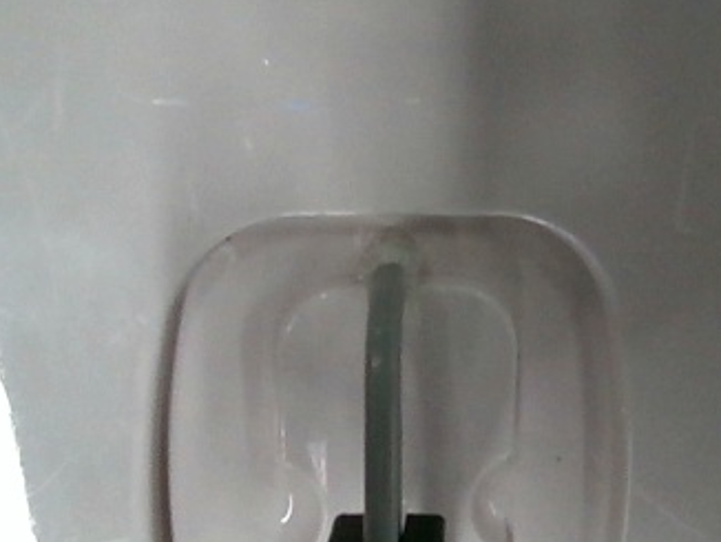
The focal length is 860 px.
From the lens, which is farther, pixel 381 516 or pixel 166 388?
pixel 166 388

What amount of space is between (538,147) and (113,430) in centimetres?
12.8

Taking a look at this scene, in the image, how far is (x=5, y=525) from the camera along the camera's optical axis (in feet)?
0.73

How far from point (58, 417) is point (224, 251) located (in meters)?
0.06

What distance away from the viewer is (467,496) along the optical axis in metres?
0.23

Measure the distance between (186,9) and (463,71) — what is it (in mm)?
66

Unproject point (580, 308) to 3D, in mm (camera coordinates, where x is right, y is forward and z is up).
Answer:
(59, 224, -10)

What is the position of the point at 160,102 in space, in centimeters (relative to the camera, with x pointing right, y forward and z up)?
(-4.6, 20.4, 3.9)

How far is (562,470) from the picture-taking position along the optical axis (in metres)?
0.23

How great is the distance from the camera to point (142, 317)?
215mm

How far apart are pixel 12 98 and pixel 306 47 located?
0.07 metres

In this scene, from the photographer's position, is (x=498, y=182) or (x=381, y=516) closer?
(x=381, y=516)

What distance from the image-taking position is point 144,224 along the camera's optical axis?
0.692 ft

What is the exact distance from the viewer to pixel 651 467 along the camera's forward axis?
0.23 meters

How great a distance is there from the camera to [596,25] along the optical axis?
0.21 meters

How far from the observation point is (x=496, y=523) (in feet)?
0.75

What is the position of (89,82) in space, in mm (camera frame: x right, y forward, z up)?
(-62, 202, 43)

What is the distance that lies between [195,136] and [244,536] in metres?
0.10

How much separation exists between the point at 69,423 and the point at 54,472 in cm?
1.3

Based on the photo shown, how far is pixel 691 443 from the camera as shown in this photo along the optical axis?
0.766 ft
